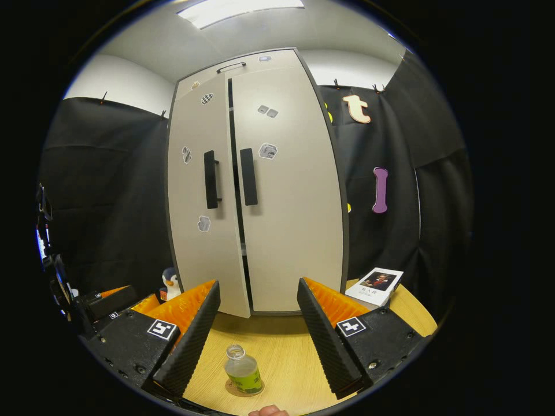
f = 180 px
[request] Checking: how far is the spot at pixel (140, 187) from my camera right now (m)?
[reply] It's roughly 0.616 metres from the lens.
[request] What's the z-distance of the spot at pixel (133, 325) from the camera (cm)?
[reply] It's about 4.2 centimetres away.
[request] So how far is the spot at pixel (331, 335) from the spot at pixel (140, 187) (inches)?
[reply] ~34.8 inches
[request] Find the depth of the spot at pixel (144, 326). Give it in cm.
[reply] Depth: 4.6 centimetres.
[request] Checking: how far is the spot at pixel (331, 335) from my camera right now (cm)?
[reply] Depth: 6.3 centimetres.
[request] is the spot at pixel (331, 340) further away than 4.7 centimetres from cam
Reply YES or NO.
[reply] YES
